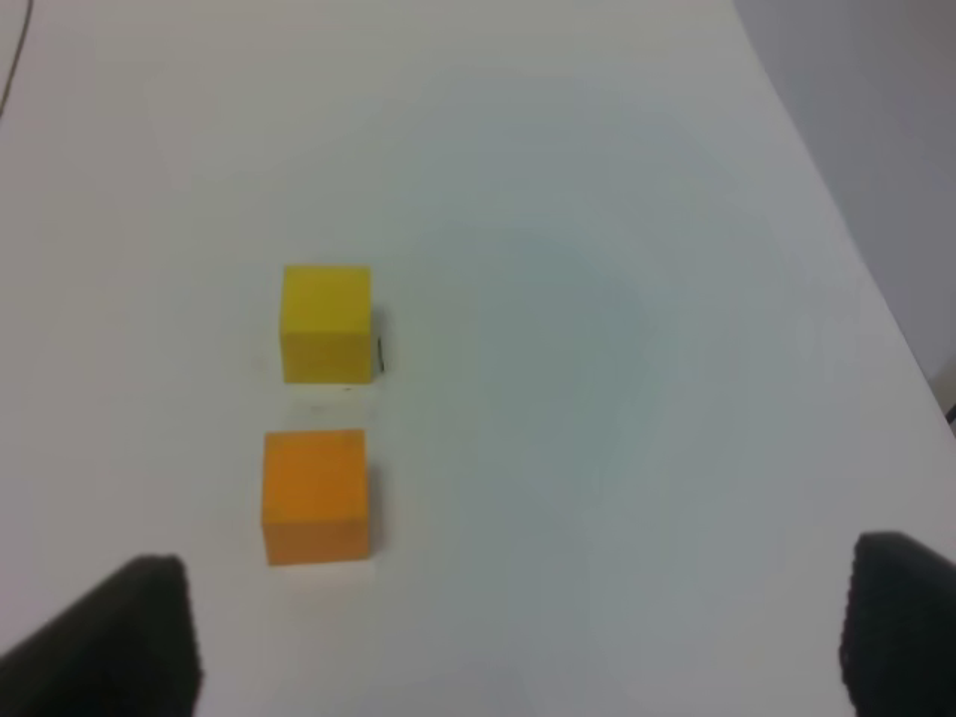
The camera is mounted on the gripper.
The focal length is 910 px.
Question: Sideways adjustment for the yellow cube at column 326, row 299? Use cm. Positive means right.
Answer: -6.4

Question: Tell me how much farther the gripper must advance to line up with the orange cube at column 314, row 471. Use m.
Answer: 0.216

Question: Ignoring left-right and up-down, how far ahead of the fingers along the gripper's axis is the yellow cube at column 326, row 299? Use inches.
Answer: 11.7

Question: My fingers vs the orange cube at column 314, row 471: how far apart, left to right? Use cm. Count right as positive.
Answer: -6.2

